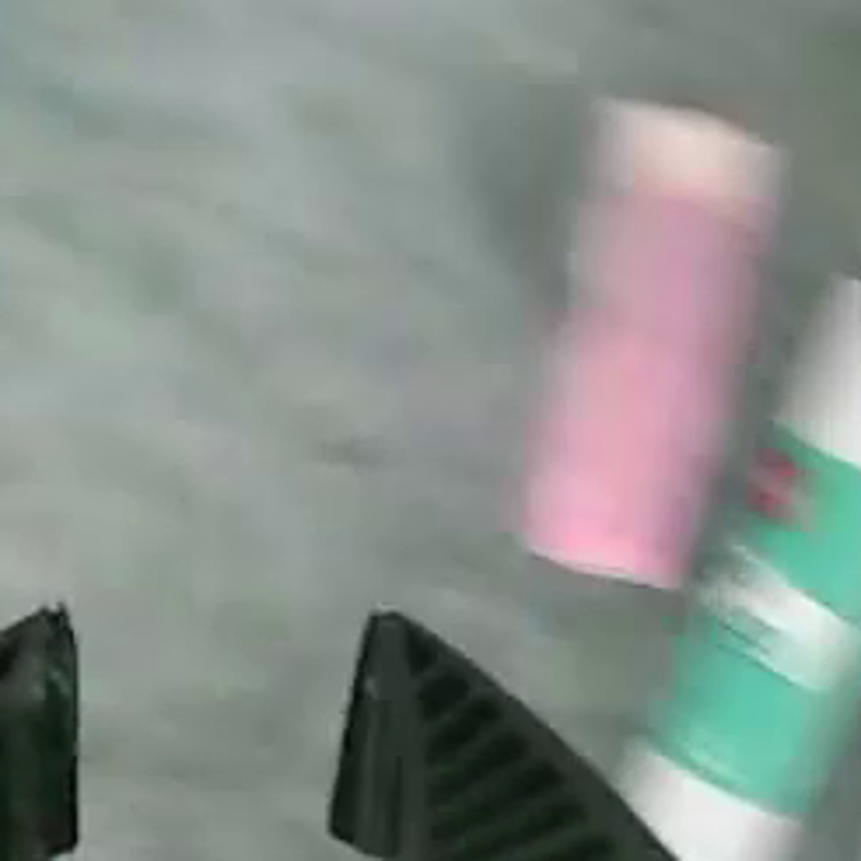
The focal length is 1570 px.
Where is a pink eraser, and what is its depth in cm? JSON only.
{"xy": [649, 337], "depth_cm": 20.3}
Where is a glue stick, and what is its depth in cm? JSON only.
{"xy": [817, 579], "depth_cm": 21.1}
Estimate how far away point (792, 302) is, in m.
0.220
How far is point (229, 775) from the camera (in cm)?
23.0
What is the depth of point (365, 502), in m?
0.222
